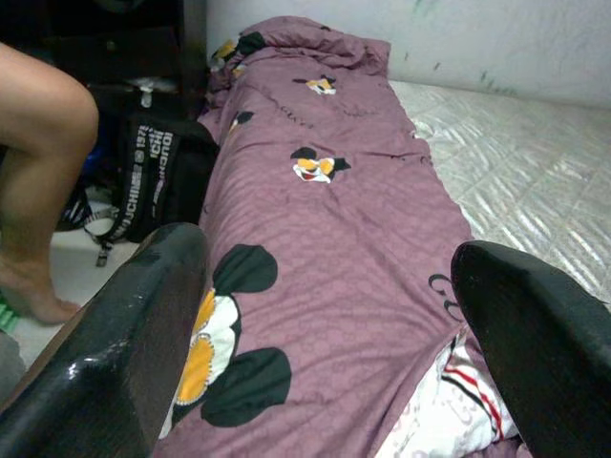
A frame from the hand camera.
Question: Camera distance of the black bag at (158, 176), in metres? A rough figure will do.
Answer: That's 1.03 metres.

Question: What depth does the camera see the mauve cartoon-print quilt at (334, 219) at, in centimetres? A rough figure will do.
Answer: Approximately 65 centimetres.

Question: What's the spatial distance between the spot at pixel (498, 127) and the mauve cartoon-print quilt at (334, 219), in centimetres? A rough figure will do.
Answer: It's about 83 centimetres.

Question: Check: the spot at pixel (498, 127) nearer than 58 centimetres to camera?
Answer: No.

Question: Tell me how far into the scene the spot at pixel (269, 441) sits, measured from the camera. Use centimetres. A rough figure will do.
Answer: Approximately 36 centimetres.

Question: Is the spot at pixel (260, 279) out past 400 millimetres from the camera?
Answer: Yes.

